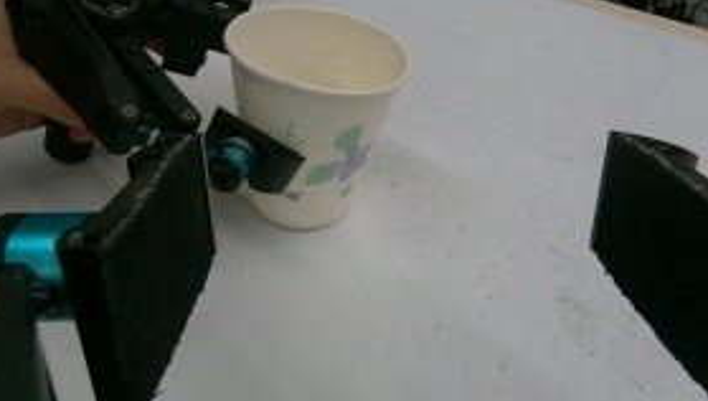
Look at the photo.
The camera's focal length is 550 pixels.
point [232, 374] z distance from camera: 20.6 centimeters.
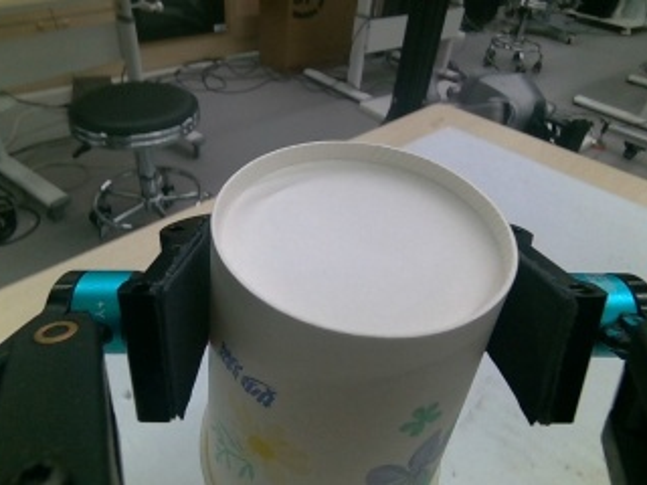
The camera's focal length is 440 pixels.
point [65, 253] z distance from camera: 123.1 centimeters.
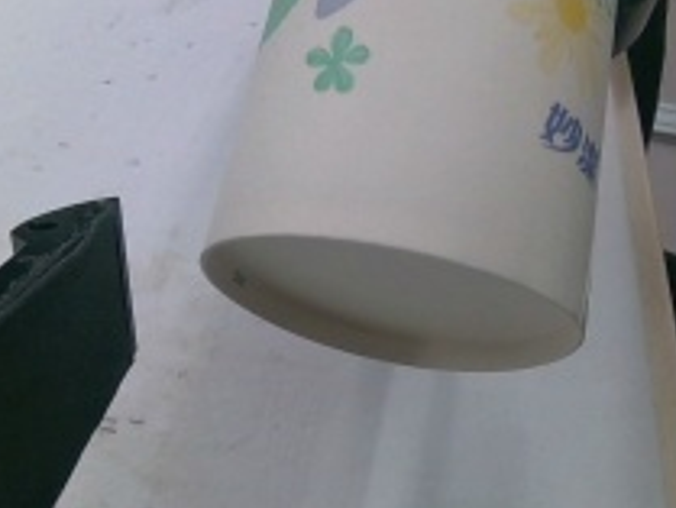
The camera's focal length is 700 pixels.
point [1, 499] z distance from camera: 7.2 centimeters.
